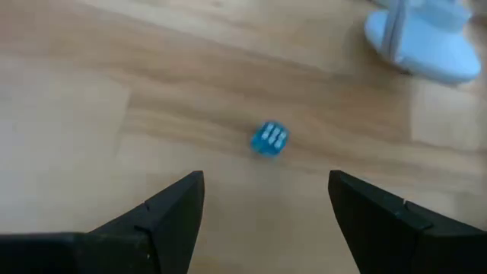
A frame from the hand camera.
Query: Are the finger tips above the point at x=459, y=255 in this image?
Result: Yes.
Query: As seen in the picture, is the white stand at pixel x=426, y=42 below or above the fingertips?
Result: Above.
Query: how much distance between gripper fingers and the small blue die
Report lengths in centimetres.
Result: 2.8 centimeters.
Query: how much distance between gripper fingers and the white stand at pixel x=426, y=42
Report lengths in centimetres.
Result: 14.5 centimeters.
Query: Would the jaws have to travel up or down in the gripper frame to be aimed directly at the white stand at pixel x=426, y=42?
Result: Up.
